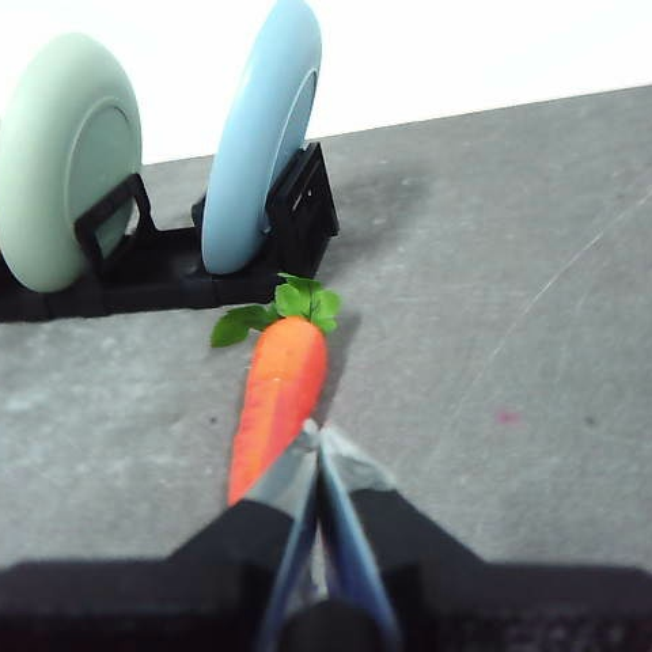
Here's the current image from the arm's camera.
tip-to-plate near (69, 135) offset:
left: 166 millimetres, up: 41 millimetres, forward: 313 millimetres
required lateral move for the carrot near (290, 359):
left
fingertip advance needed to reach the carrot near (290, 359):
179 millimetres
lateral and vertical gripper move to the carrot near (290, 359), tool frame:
left: 16 millimetres, down: 62 millimetres
